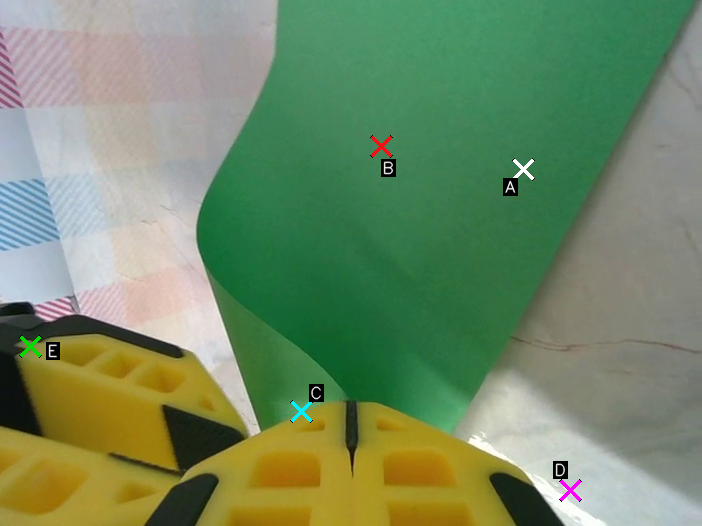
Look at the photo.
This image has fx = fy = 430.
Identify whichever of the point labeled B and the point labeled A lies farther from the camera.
point labeled B

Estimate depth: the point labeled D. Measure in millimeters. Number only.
94

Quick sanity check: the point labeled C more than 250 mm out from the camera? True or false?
False.

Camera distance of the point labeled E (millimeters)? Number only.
110

